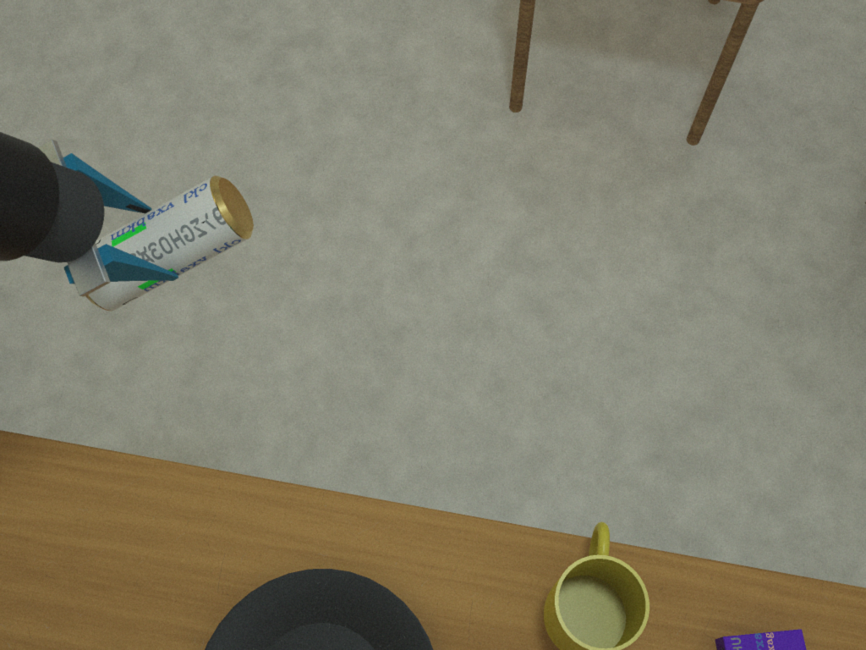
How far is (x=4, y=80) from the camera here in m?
2.135

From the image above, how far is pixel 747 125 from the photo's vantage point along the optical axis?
2.069m

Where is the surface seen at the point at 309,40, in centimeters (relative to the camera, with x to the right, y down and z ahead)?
(-27.5, -63.2, 216.8)

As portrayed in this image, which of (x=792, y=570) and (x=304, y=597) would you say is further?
(x=792, y=570)

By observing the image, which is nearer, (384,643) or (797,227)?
(384,643)

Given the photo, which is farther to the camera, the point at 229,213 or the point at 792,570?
the point at 792,570

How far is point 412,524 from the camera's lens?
936 mm

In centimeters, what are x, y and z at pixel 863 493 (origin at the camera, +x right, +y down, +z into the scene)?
(77.8, 30.5, 176.5)

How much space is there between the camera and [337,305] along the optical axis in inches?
75.59

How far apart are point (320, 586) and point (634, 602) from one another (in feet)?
0.930

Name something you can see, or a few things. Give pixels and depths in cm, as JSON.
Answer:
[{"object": "can", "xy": [178, 236], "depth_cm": 71.8}]

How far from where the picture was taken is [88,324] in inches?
75.20

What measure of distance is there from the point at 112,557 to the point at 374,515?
251 millimetres

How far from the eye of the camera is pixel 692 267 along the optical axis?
6.373 ft

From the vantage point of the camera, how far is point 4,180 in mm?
526

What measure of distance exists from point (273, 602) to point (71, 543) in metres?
0.207

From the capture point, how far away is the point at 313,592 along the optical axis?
90.0 cm

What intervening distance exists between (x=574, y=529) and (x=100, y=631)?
1018 millimetres
